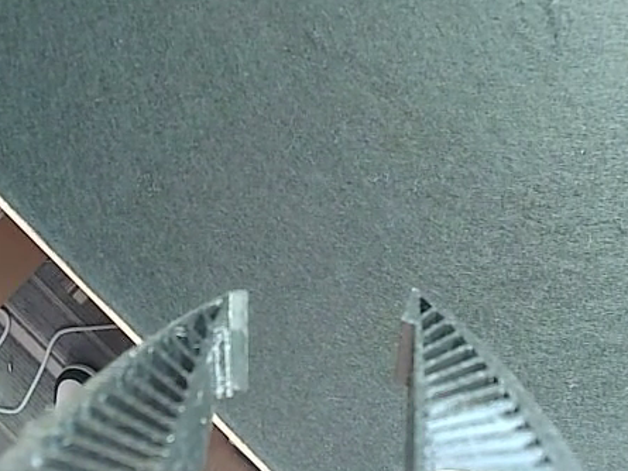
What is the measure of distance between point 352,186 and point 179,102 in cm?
7.9

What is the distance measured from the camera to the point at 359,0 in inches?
9.58

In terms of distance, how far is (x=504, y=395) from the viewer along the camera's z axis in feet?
0.33

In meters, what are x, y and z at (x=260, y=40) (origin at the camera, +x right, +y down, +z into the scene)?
(-0.021, -0.077, 0.251)

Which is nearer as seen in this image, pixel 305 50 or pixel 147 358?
pixel 147 358

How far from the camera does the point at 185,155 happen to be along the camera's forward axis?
26.4 centimetres

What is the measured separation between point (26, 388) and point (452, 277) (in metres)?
1.16

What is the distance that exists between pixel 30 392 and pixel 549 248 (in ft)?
3.90

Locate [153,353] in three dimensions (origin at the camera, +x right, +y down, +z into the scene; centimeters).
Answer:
(-2.7, 2.0, 10.7)

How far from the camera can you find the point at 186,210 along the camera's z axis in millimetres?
267

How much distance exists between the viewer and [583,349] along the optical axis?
0.25 metres

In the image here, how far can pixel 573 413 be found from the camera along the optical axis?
25.6 cm

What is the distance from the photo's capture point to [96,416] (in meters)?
0.09

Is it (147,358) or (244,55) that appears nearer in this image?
(147,358)

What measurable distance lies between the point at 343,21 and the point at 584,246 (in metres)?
0.12

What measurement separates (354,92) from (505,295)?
0.323 feet

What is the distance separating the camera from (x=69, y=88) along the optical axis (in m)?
0.27

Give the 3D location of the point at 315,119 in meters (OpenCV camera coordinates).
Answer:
(0.001, -0.046, 0.253)

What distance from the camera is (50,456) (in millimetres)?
84

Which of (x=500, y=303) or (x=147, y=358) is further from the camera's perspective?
(x=500, y=303)

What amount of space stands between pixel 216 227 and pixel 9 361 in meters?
1.11
